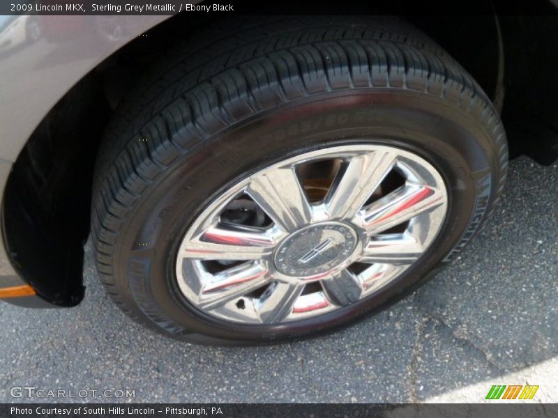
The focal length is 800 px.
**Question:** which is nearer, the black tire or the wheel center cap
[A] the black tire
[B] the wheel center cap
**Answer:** [A]

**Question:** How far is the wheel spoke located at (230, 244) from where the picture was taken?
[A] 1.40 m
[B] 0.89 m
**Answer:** [A]

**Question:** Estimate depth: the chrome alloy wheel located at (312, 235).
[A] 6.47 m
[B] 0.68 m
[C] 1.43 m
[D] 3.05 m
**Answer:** [C]

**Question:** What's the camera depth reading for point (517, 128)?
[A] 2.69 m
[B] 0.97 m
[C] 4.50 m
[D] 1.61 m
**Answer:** [D]

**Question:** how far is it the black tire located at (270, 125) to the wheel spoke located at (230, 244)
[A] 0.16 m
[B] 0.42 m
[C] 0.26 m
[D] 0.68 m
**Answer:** [C]

